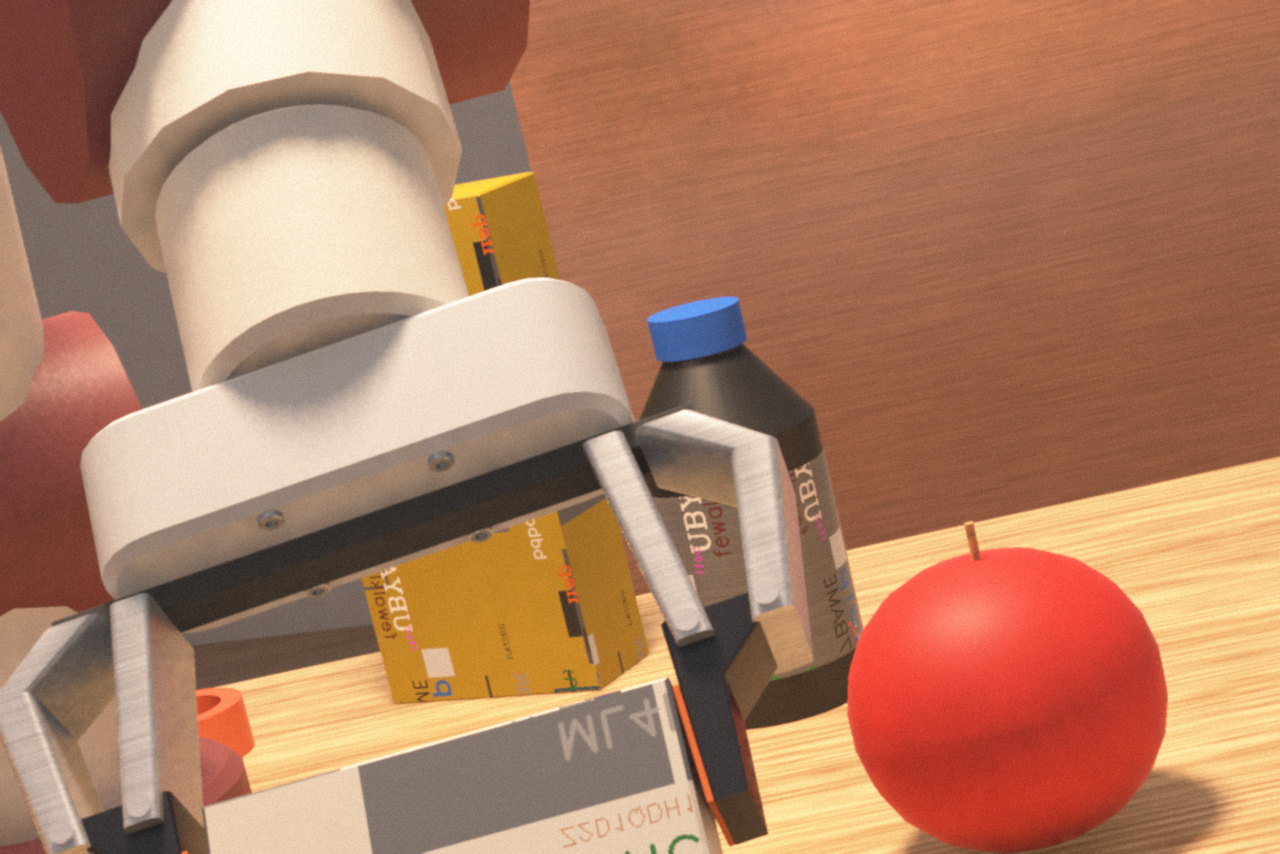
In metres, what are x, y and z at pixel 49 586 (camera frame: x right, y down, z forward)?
(-0.172, 0.046, 0.837)

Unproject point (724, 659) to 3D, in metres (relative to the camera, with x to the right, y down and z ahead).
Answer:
(0.015, 0.041, 0.512)

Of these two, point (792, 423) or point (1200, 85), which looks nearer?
point (792, 423)

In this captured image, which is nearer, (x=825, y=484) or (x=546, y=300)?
(x=546, y=300)

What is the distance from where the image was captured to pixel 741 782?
50.0 centimetres

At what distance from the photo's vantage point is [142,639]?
536 mm

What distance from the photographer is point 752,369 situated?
2.995 ft

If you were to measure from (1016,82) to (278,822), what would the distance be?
1551mm

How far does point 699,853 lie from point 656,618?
1.922 feet

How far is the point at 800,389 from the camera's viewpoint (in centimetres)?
204.4

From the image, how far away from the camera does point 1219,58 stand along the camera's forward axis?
6.527 ft

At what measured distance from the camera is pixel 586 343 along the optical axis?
1.793 feet

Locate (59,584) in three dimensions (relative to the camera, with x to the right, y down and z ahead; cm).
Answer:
(-16.9, 4.6, 83.9)

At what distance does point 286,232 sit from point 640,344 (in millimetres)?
1487

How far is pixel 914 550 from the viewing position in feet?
3.571

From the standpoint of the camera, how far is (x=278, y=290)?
1.803ft

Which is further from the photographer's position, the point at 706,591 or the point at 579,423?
the point at 706,591

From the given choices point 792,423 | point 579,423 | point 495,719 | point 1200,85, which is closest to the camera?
point 579,423

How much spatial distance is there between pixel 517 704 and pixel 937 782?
30.2cm

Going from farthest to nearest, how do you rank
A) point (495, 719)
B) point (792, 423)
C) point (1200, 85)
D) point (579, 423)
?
point (1200, 85)
point (495, 719)
point (792, 423)
point (579, 423)

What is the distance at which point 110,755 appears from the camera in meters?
0.857

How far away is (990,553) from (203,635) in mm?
4009

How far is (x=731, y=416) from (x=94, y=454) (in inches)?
14.66
